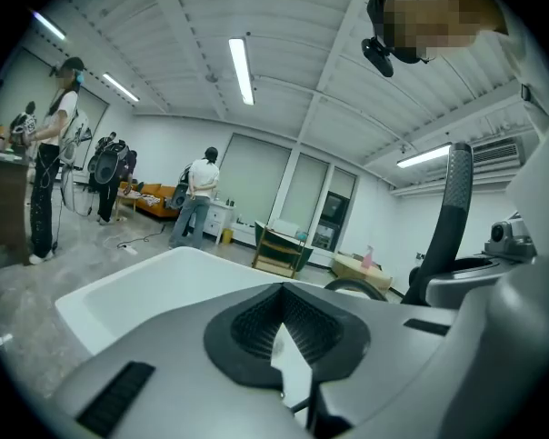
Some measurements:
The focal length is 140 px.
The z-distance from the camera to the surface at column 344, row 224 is 3.18 metres.
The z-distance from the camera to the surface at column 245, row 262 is 2.18 metres.
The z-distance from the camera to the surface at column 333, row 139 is 2.55 metres.
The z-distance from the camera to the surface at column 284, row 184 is 3.04 metres.
